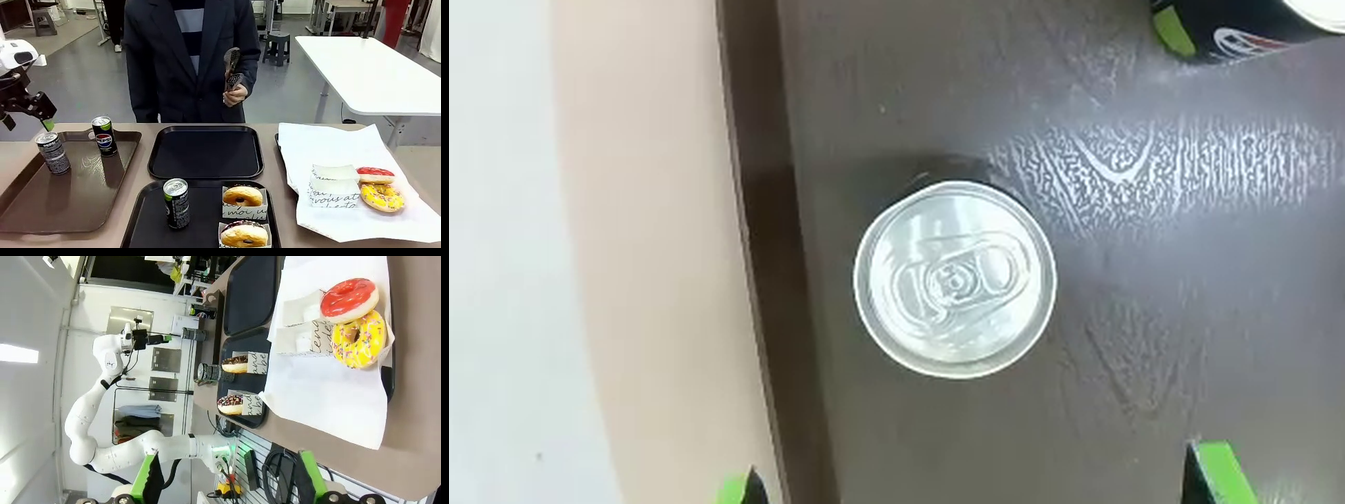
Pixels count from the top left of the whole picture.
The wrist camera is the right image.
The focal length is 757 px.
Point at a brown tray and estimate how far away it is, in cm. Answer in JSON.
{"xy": [1109, 259], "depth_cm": 31.1}
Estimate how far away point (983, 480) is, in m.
0.328
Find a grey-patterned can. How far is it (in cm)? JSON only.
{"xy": [956, 276], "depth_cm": 19.3}
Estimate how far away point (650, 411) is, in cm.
33.0
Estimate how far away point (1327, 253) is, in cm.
30.8
